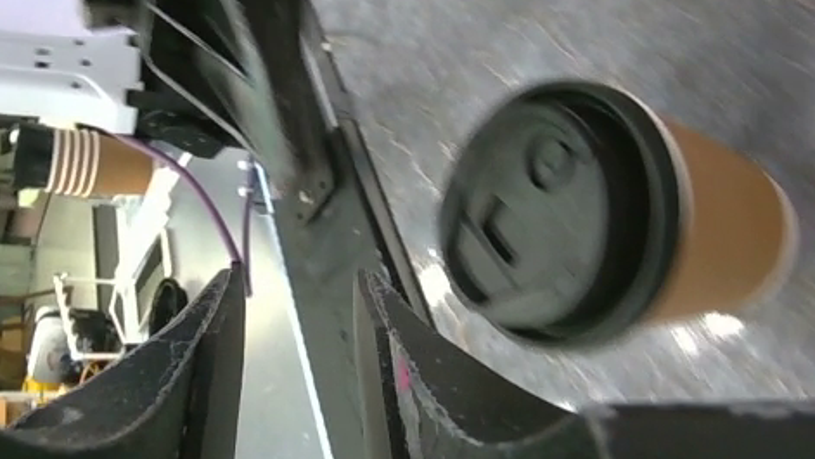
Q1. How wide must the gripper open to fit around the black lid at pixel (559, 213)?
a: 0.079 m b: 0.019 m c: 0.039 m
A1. a

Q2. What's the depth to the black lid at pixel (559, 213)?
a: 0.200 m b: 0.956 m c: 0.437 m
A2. a

